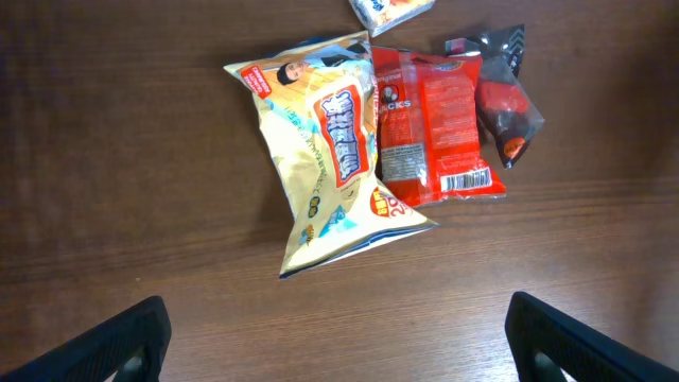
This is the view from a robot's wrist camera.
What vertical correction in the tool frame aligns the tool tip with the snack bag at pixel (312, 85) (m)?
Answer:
0.026m up
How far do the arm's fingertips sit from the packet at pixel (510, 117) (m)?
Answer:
~0.304m
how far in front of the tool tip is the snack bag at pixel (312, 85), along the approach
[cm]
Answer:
~22.4cm
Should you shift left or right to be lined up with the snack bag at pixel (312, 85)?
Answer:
left
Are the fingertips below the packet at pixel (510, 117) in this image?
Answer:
yes
